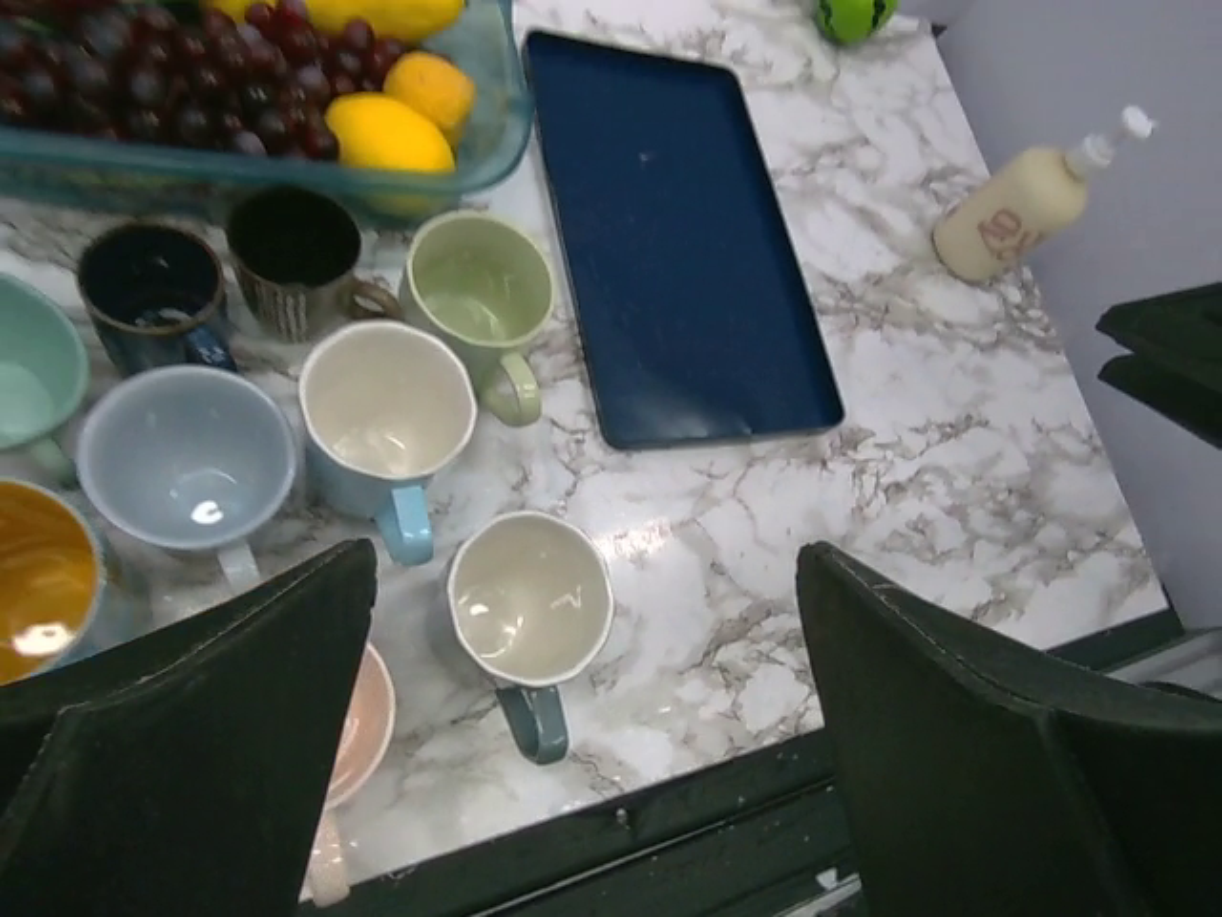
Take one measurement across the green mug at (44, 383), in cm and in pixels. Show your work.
True size ≈ 8.5 cm
Opposite edges: (44, 297), (44, 469)
Apparent size = 469 - 297 = 172 px
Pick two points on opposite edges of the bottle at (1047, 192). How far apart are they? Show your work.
True size ≈ 7.4 cm
Opposite edges: (1018, 157), (1072, 221)
Apparent size = √((1072 - 1018)² + (221 - 157)²) = 84 px
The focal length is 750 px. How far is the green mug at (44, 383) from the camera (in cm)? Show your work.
Distance = focal length × true size / apparent size = 750 × 8.5 / 172 = 37.1 cm
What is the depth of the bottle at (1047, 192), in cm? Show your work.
Distance = focal length × true size / apparent size = 750 × 7.4 / 84 = 66.1 cm
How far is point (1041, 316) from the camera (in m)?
0.78
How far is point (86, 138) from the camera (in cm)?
39.8
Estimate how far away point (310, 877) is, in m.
0.31
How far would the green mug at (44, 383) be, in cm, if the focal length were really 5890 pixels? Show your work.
Distance = focal length × true size / apparent size = 5890 × 8.5 / 172 = 291.1 cm
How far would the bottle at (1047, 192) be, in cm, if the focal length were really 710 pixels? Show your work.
Distance = focal length × true size / apparent size = 710 × 7.4 / 84 = 62.5 cm
